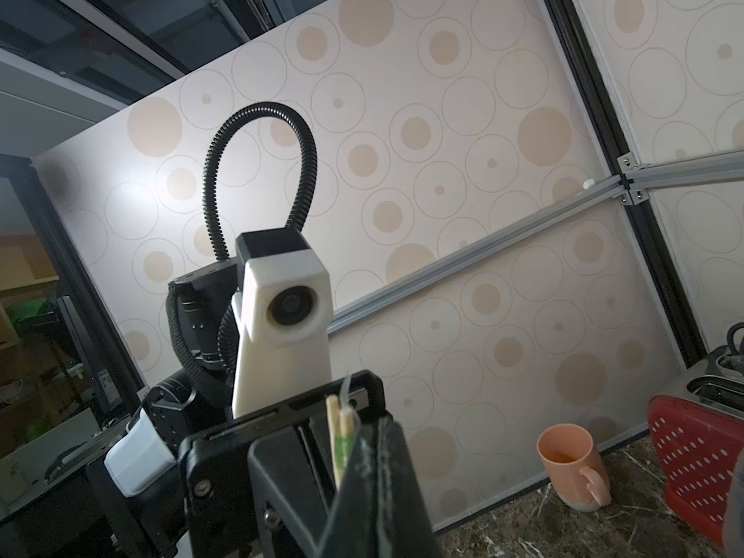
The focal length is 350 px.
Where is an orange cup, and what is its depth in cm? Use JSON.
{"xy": [566, 450], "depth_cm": 61.6}
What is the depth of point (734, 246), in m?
0.538
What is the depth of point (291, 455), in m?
0.143
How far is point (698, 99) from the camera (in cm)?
49.5
